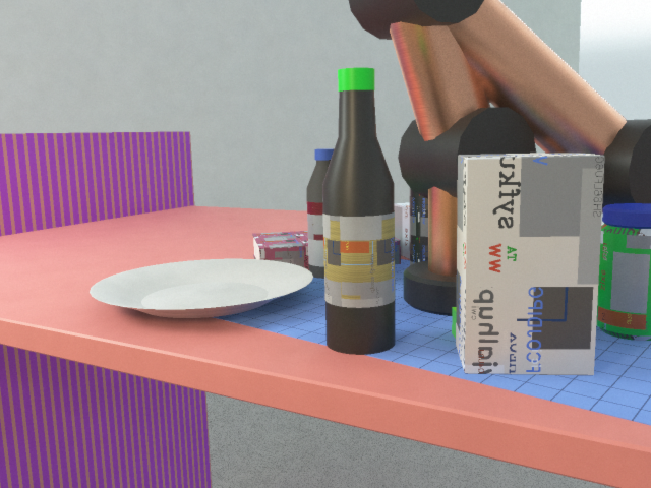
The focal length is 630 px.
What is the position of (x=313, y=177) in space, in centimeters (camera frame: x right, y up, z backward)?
(-1.5, 8.4, -79.5)

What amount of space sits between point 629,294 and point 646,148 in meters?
0.146

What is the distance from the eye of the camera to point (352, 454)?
216.4cm

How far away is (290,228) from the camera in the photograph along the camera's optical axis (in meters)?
1.248

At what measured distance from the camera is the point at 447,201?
0.630 metres

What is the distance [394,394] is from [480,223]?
13.7 centimetres

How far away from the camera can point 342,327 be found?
52.3cm

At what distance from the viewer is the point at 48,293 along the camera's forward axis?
76.4cm

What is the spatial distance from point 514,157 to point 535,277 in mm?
88

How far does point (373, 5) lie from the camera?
1.950 ft

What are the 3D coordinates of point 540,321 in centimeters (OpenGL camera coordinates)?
(15.7, -5.7, -46.2)

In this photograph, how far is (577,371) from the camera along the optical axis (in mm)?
465

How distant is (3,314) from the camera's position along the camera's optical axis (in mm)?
674

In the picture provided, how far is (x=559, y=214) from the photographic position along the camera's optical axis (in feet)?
1.466

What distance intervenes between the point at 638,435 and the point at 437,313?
269 mm

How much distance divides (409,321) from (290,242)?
1.006ft

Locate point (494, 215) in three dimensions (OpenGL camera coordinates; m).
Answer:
(0.121, 0.021, -0.452)
